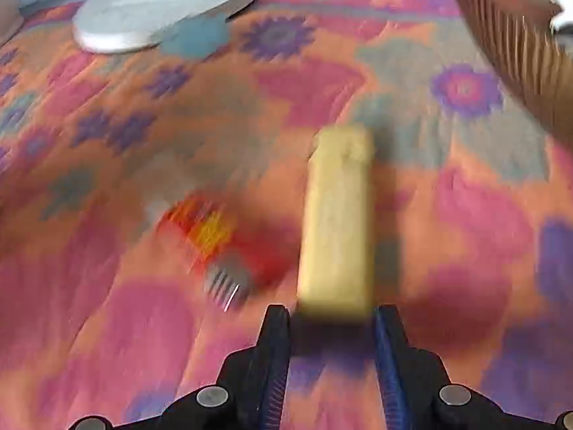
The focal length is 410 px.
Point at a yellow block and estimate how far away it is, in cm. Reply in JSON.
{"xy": [339, 225], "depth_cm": 13.6}
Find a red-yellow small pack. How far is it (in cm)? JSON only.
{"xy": [217, 242], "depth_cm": 13.5}
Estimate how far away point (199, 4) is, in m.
0.234
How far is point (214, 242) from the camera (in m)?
0.135
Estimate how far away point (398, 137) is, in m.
0.174
